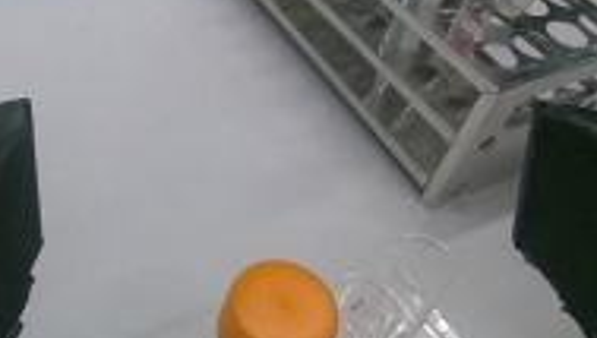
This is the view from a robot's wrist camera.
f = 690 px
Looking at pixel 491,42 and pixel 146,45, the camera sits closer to pixel 491,42.
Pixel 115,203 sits 28.3 centimetres from the camera.
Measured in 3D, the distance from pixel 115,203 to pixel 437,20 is 15.8 centimetres.
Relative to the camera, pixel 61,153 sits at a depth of 29.4 centimetres.
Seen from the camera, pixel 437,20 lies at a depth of 30.2 centimetres.
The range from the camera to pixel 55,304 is 24.5 centimetres.
